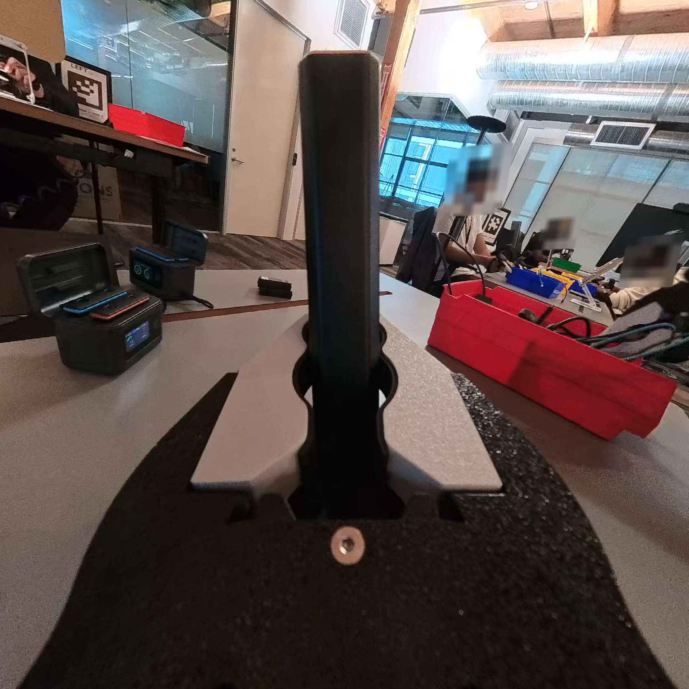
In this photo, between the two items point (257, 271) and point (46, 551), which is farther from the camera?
point (257, 271)

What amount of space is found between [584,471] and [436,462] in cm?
34.5

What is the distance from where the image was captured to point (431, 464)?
67 millimetres

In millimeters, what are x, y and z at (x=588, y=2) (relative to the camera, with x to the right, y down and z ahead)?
(2458, -3440, 2909)

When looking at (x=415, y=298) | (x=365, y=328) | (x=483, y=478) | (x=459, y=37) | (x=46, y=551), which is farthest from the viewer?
(x=459, y=37)

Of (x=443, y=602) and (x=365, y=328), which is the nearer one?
(x=443, y=602)

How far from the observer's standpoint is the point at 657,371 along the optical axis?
11.157 ft

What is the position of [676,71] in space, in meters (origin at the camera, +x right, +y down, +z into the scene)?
(3.452, -2.829, 3.001)

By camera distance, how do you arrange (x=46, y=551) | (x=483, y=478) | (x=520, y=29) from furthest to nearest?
(x=520, y=29), (x=46, y=551), (x=483, y=478)

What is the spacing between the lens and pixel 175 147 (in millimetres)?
1256

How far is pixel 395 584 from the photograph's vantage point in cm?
4.5

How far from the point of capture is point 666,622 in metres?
0.19

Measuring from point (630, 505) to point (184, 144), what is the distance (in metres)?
4.23

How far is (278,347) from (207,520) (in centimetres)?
6.0

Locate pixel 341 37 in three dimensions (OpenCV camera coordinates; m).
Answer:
(-0.035, -3.981, 3.753)

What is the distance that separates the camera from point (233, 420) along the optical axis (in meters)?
0.08

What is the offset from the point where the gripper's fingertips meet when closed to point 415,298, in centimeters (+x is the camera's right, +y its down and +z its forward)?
(18.3, -10.4, 59.6)

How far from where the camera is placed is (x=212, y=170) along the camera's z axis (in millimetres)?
3508

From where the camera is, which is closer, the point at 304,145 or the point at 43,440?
the point at 304,145

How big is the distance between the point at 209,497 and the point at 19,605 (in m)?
0.15

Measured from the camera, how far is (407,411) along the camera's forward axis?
0.08m

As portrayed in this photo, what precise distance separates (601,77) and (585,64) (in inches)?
11.22

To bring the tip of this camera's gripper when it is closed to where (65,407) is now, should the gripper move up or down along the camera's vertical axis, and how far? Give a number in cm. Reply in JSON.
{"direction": "down", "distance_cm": 6.1}

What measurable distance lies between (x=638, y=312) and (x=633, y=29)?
5731mm

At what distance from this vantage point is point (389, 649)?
0.129ft

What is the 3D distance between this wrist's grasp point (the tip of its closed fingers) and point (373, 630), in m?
0.12

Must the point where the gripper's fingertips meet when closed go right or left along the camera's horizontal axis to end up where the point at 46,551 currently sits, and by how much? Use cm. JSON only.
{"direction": "left", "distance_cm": 14.4}
